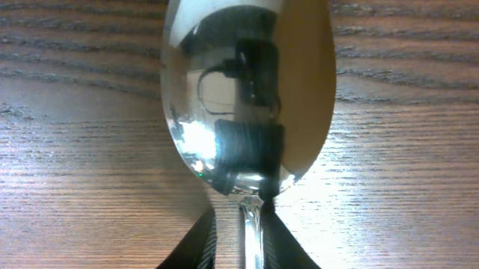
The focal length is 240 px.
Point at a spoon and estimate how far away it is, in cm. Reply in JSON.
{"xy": [248, 81], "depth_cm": 6.0}
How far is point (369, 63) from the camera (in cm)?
6.5
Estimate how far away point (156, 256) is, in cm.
10.9
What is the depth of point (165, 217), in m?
0.10
